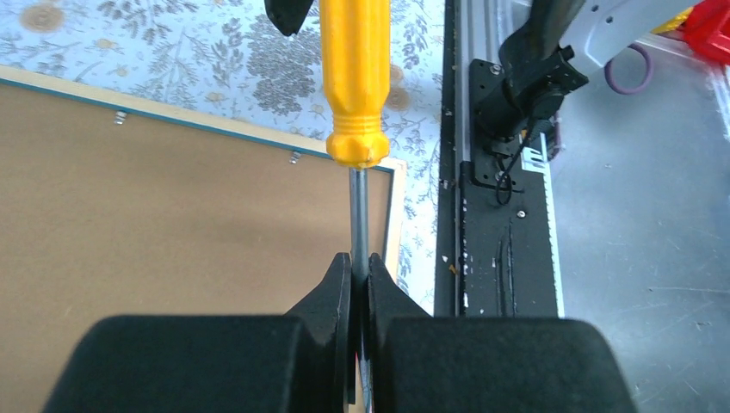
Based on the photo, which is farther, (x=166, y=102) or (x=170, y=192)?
(x=166, y=102)

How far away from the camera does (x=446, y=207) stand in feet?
1.485

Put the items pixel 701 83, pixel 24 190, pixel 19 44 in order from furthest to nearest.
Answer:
1. pixel 701 83
2. pixel 19 44
3. pixel 24 190

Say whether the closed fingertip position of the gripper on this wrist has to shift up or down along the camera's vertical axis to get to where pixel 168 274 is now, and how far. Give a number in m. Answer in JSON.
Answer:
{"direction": "down", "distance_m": 0.039}

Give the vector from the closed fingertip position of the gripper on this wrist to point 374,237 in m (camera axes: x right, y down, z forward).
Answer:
(0.011, 0.011, 0.247)

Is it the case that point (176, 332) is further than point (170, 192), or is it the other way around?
point (170, 192)

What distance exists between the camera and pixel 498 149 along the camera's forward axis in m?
0.475

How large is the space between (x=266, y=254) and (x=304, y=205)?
0.212 ft

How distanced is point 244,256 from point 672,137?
26.80 inches

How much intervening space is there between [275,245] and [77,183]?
190 mm

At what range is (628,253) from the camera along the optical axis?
1.600 ft

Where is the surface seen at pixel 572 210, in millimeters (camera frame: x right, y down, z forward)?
(273, 0, 489)

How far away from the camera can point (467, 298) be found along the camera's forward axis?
40.9cm

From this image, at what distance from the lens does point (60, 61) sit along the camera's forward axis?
387mm

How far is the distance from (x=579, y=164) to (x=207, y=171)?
1.598 ft

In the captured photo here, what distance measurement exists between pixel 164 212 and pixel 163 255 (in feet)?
0.138

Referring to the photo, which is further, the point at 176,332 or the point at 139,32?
the point at 139,32

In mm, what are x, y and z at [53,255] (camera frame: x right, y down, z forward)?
(-271, 39, 316)

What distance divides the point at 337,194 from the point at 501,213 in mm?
207

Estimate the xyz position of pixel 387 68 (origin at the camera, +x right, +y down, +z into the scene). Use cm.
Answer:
(0.5, -3.6, 9.4)

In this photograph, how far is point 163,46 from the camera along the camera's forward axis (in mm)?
424

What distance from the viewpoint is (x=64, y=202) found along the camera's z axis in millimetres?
333

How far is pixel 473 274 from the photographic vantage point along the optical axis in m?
0.421

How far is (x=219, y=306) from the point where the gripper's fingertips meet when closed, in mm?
239

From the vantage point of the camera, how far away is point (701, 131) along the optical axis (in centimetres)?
61.9

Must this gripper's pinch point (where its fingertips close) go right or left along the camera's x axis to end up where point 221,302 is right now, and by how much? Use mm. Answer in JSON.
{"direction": "left", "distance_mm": 130}

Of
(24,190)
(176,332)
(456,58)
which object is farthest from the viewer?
(456,58)
